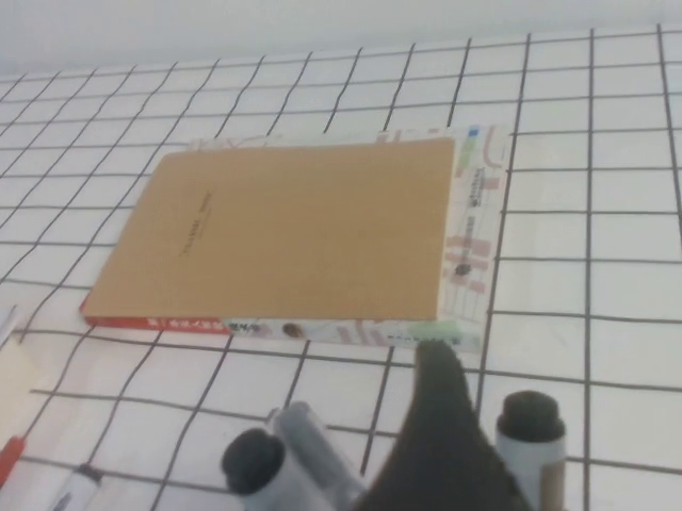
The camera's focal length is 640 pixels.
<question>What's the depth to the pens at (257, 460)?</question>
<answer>Its depth is about 14.8 centimetres.</answer>
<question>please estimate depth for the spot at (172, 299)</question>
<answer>37.7 centimetres or so.</answer>
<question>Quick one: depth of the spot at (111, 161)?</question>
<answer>54.9 centimetres, roughly.</answer>
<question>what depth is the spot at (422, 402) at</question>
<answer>Estimated at 9.0 centimetres.</answer>
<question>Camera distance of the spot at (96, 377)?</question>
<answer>Roughly 37.6 centimetres.</answer>
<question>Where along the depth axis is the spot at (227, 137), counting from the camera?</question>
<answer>53.8 centimetres, roughly.</answer>
